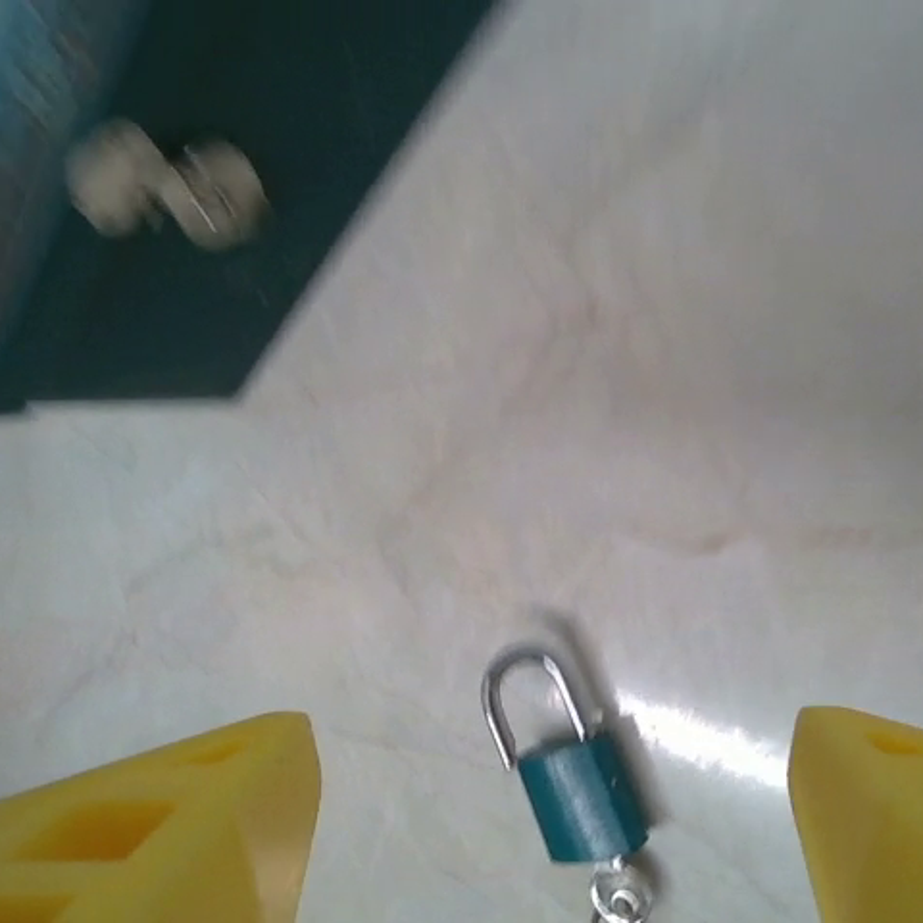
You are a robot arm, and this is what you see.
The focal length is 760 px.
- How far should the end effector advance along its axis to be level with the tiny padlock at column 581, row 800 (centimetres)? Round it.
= 5
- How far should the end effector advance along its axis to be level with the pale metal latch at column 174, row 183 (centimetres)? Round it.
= 10
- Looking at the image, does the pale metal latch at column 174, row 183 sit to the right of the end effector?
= No.
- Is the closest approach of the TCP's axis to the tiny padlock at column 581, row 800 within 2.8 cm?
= No.
